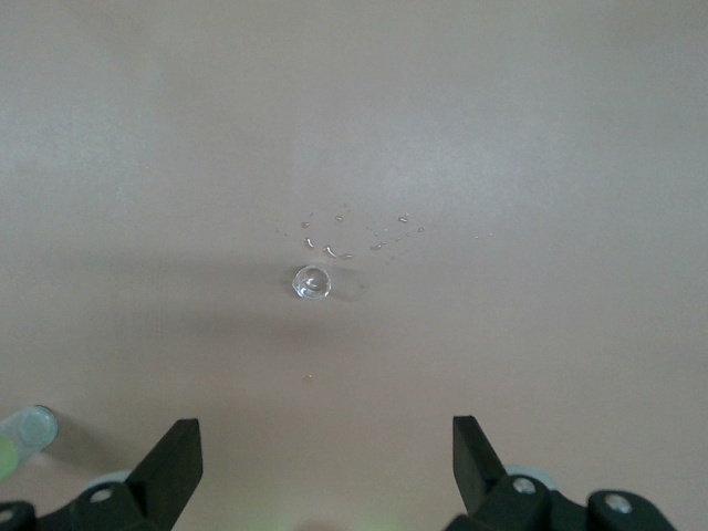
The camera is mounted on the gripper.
pixel of the tall yellow-green bottle: (25, 430)
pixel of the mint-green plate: Mint-green plate not found
